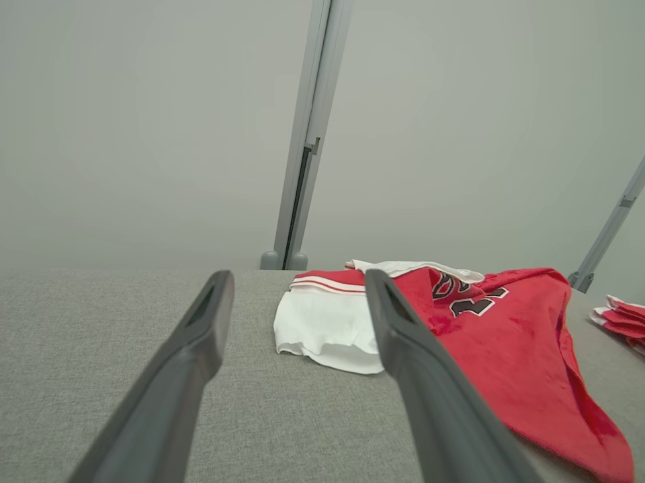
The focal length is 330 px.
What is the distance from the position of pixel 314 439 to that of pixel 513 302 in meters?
0.282

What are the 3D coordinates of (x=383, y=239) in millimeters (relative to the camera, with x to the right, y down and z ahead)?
(156, -3, 844)

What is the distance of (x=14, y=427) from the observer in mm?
176

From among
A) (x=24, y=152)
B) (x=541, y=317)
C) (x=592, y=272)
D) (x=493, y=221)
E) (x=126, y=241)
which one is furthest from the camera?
(x=592, y=272)

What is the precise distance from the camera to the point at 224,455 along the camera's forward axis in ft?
0.617

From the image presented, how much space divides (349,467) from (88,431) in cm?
16.1

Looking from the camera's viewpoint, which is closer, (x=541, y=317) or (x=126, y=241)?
(x=541, y=317)

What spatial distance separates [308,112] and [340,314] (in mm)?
480

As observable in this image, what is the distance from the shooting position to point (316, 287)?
0.353 meters

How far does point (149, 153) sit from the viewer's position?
1.968 feet

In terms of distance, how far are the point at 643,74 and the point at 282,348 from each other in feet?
3.759

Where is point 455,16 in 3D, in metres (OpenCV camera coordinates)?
(0.256, -0.435, 0.656)

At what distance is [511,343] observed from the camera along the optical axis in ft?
1.042

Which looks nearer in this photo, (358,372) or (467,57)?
(358,372)

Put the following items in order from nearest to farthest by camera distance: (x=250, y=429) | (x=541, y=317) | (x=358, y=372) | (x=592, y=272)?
(x=250, y=429), (x=358, y=372), (x=541, y=317), (x=592, y=272)

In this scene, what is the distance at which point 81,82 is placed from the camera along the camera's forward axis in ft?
1.712

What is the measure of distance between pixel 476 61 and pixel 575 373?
0.650m

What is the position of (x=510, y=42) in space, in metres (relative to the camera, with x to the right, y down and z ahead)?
(0.394, -0.418, 0.711)

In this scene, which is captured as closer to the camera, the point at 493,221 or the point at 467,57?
the point at 467,57

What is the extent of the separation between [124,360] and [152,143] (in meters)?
0.475

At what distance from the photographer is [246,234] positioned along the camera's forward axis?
0.730 metres

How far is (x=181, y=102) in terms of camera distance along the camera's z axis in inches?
22.87

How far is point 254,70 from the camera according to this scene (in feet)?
1.953
